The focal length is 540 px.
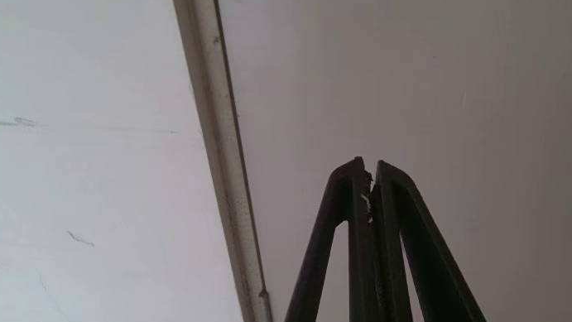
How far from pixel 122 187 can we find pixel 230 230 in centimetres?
15.2

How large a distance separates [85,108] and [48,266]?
1.126 feet

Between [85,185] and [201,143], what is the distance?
0.189 meters

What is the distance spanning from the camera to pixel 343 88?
592 mm

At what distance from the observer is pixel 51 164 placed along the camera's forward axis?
27.71 inches

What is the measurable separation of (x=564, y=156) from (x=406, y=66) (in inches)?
8.39

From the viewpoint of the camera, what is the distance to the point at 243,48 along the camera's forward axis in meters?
0.587

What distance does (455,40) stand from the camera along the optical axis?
535 mm

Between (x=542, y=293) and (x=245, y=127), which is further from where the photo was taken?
(x=542, y=293)

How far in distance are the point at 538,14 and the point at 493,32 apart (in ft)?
0.140

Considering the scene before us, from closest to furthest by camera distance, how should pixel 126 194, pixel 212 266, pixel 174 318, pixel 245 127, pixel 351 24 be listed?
1. pixel 351 24
2. pixel 245 127
3. pixel 126 194
4. pixel 212 266
5. pixel 174 318

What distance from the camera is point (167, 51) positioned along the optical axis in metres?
0.569

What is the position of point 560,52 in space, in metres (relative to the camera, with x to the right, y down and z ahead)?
(0.271, -0.107, 0.521)

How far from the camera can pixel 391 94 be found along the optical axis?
0.587 meters

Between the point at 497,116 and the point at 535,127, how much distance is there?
0.044m

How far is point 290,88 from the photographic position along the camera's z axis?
23.88 inches

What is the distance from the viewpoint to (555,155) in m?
0.594

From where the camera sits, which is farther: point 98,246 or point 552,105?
point 98,246

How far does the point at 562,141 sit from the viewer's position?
582mm

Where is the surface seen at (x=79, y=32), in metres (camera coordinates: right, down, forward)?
(-0.209, -0.130, 0.574)

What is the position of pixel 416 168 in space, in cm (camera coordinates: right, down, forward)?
(15.7, 0.9, 63.9)

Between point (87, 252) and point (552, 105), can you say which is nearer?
point (552, 105)

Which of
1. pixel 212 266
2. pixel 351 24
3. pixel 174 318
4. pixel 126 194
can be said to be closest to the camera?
pixel 351 24
